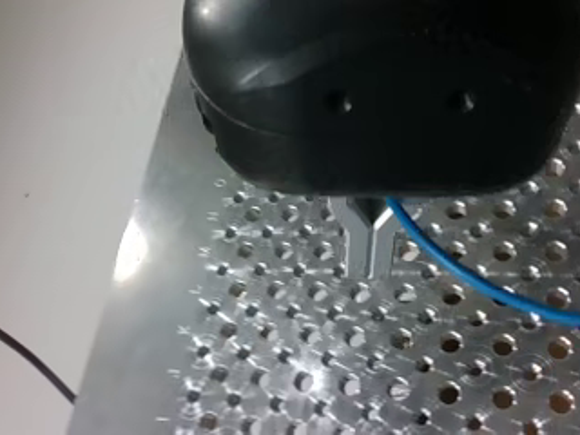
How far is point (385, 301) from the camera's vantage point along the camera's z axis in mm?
235

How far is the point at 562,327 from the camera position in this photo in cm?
20.6

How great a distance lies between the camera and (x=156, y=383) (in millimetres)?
255

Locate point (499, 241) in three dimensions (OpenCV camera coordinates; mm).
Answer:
(89, 10, 230)

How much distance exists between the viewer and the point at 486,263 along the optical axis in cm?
22.8

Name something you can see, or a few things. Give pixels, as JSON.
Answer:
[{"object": "blue cable", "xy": [481, 287]}]

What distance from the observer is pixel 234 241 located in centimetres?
27.6

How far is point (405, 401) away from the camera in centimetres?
21.3

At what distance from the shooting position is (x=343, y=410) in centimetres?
22.1

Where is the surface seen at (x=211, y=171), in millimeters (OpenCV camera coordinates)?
(-42, -25, 302)

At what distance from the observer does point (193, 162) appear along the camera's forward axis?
30.9 centimetres

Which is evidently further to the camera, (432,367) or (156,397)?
(156,397)

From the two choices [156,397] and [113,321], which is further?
[113,321]

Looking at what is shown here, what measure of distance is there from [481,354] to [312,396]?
2.80 inches

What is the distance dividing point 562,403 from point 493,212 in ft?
0.27

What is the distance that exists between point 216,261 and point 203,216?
0.093 feet

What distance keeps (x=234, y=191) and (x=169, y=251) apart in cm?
4.5

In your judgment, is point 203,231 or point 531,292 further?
point 203,231
